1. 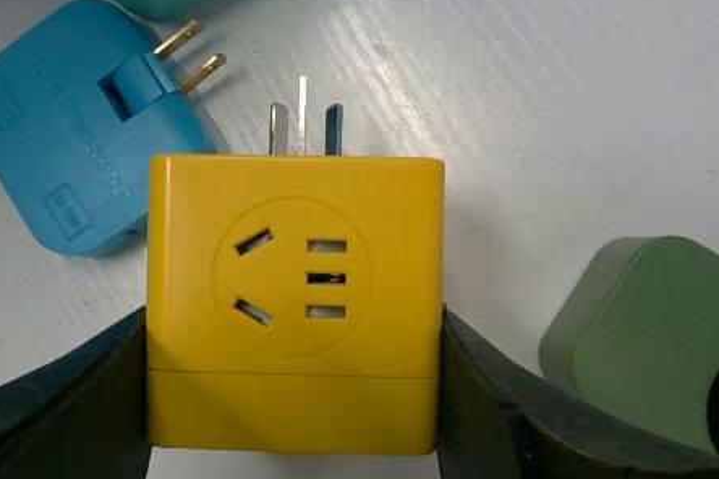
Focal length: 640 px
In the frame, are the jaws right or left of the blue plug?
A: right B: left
A
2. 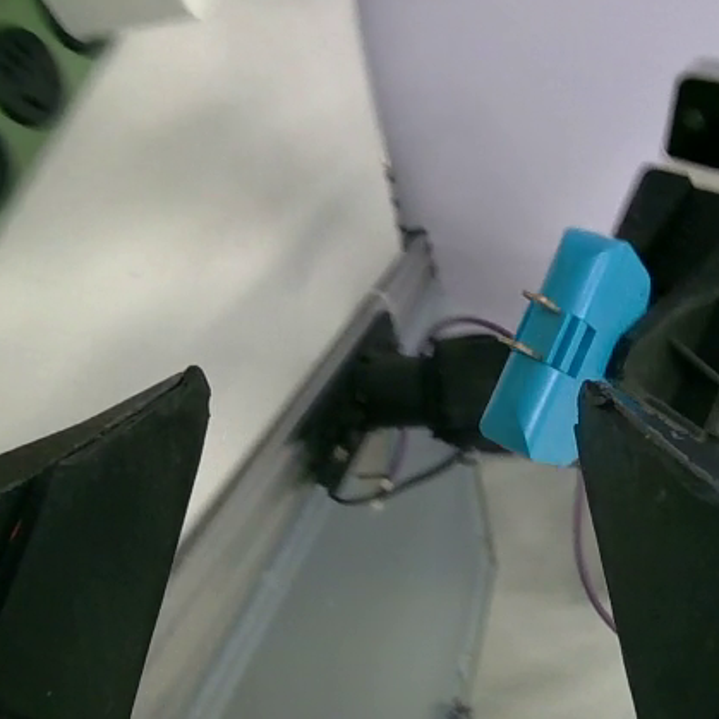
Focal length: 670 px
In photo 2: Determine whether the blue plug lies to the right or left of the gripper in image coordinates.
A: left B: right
B
